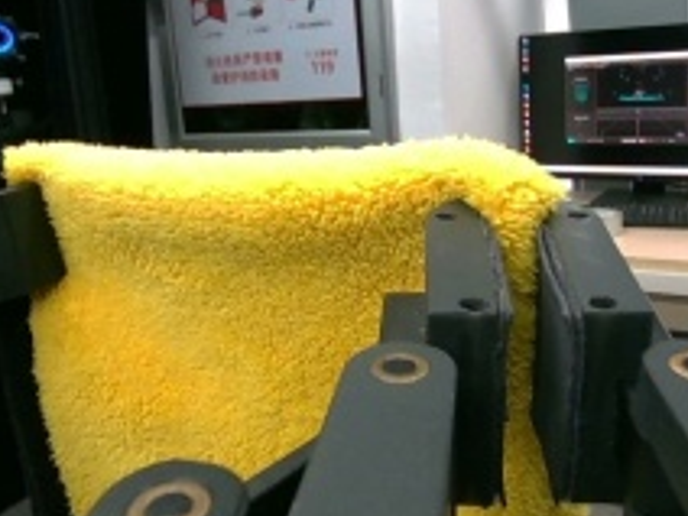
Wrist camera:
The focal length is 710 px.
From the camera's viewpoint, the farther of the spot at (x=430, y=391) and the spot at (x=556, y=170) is the spot at (x=556, y=170).
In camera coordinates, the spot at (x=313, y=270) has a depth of 5.5 in.
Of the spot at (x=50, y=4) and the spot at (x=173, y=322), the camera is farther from the spot at (x=50, y=4).
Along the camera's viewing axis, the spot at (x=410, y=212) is 4.7 in out.
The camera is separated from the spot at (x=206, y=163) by 5.9 in.
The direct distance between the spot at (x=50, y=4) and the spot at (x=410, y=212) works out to 61.3 in.
